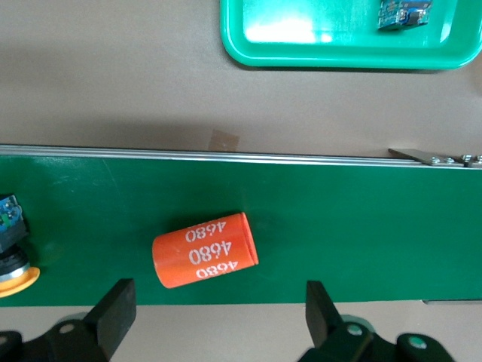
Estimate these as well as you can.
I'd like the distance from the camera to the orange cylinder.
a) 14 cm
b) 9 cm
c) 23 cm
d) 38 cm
c

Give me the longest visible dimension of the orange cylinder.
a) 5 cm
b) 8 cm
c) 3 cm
b

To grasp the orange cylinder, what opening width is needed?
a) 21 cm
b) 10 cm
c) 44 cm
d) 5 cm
d

